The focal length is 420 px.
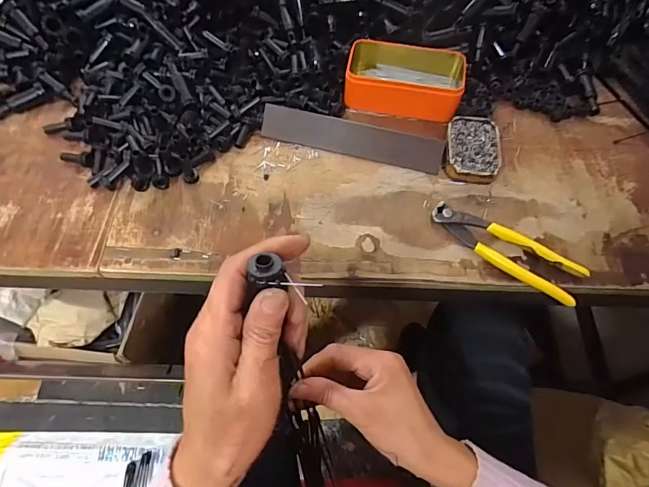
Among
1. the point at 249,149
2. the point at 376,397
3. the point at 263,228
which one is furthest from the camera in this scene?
the point at 249,149

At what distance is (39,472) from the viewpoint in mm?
949

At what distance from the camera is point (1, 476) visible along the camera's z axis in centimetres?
94.7

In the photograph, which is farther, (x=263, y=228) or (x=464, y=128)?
(x=464, y=128)

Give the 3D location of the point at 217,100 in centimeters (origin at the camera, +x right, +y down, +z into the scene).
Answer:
(-13.0, -17.4, 52.8)

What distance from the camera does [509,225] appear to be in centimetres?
47.2

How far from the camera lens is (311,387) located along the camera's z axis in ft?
1.058

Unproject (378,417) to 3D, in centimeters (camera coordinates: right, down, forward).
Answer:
(4.2, 13.3, 31.8)

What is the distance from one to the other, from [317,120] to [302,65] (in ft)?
0.287

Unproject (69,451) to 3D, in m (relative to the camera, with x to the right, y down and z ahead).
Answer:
(-0.608, 0.494, 0.985)

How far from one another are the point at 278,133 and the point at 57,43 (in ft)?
0.981

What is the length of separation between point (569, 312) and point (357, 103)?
2.692 ft

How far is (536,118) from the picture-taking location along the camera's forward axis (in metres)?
0.545

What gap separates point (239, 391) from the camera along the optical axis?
222 millimetres

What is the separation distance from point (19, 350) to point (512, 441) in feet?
3.175

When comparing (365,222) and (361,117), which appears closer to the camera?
(365,222)

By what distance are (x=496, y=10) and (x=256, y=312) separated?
544mm

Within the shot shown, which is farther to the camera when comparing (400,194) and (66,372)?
(66,372)

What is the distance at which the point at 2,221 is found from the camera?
45.5 cm

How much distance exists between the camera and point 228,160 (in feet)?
1.657

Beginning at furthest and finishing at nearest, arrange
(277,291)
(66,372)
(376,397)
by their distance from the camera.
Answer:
(66,372) > (376,397) > (277,291)

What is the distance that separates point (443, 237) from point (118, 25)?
49.5 centimetres

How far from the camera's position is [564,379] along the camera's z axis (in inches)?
39.93
